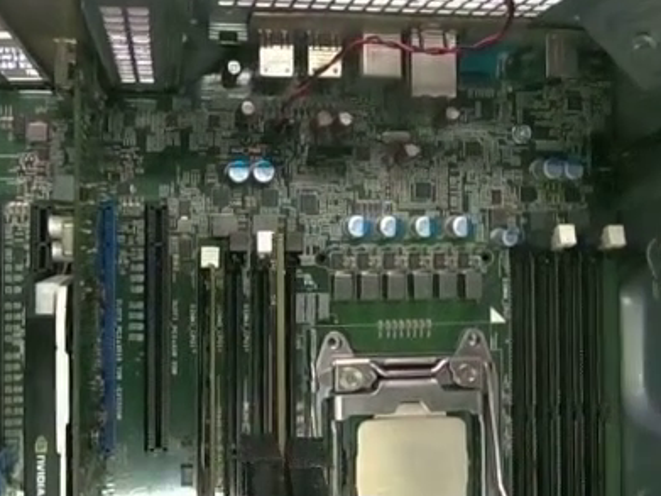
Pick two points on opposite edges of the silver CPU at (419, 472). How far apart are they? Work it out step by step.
Real size: about 4.4 cm
Edges: (355, 472), (469, 472)
Size in pixels = 469 - 355 = 114 px
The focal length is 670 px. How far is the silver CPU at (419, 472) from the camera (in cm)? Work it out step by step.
Distance = focal length * real size / size in pixels = 670 * 4.4 / 114 = 25.9 cm
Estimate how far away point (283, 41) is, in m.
0.24
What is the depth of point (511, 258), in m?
0.27
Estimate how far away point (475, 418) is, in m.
0.26
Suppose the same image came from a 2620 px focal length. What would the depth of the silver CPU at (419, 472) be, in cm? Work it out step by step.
Distance = focal length * real size / size in pixels = 2620 * 4.4 / 114 = 101.1 cm
